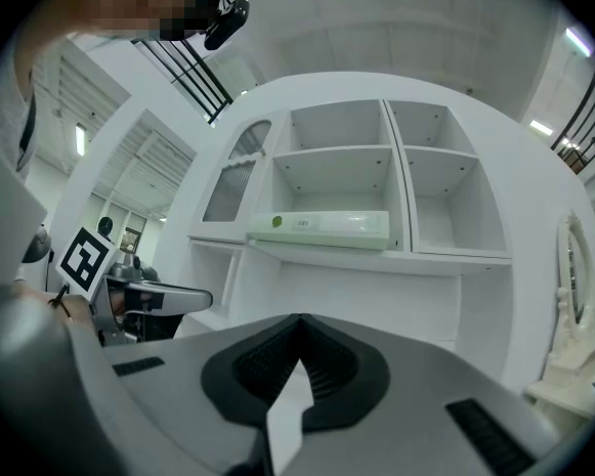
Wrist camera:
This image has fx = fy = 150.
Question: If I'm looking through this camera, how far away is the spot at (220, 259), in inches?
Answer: Around 25.4 inches.

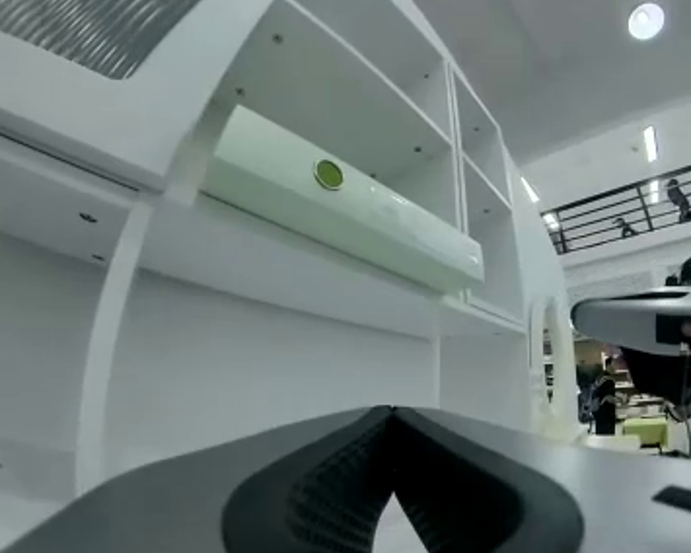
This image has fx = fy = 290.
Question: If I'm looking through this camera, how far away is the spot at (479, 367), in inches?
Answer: Around 25.6 inches.

